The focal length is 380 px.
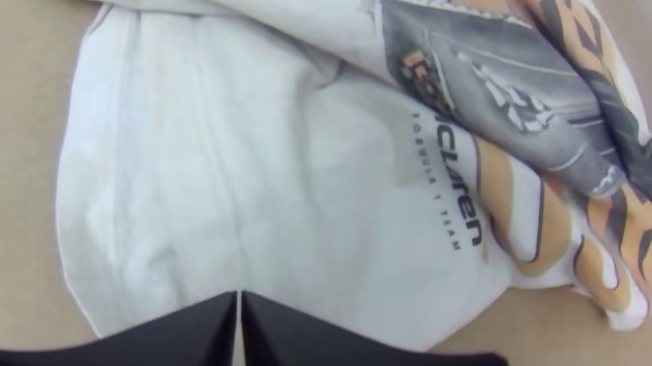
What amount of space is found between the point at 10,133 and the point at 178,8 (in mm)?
110

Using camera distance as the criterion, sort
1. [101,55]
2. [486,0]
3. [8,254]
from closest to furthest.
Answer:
[8,254]
[101,55]
[486,0]

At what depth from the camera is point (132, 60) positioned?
6.33 inches

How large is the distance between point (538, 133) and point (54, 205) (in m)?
0.229

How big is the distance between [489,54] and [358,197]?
128 mm

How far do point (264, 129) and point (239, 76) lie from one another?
0.029 meters

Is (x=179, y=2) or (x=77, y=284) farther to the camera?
(x=179, y=2)

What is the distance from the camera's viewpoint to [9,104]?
142mm

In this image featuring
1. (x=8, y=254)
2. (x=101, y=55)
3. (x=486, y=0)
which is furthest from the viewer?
(x=486, y=0)

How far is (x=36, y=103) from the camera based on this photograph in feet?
0.480

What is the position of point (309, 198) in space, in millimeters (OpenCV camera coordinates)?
(-7, 6, 155)

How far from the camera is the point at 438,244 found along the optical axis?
16.7cm

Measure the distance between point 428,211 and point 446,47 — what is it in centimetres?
7.5

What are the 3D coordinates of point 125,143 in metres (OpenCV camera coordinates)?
(-0.089, -0.019, 0.150)

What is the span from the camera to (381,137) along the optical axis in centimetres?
17.6

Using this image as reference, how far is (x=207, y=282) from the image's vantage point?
0.140 m

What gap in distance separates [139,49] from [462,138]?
0.159 m

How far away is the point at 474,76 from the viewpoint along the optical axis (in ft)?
0.508

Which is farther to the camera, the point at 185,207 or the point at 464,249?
the point at 464,249

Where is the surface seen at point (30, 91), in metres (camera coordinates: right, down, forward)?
(-0.150, -0.052, 0.147)

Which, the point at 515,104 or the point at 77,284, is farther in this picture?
the point at 515,104

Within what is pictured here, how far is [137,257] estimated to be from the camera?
138mm

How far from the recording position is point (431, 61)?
0.497 ft
